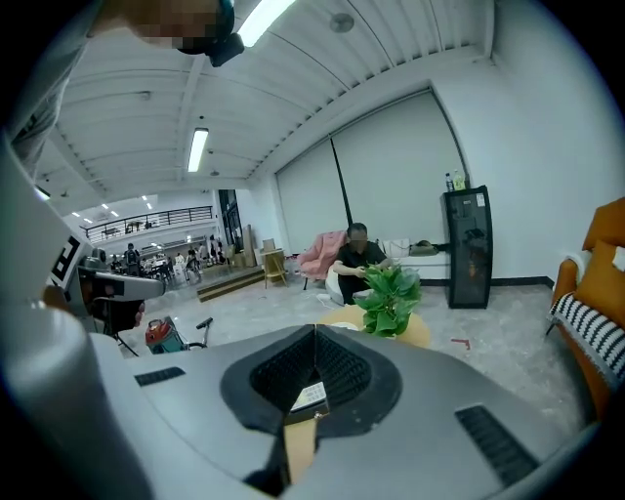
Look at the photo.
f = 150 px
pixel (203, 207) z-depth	16.0 ft
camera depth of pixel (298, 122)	7.0 ft
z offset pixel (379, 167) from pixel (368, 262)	1.3 ft
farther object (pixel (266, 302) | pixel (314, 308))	Pixel (266, 302)
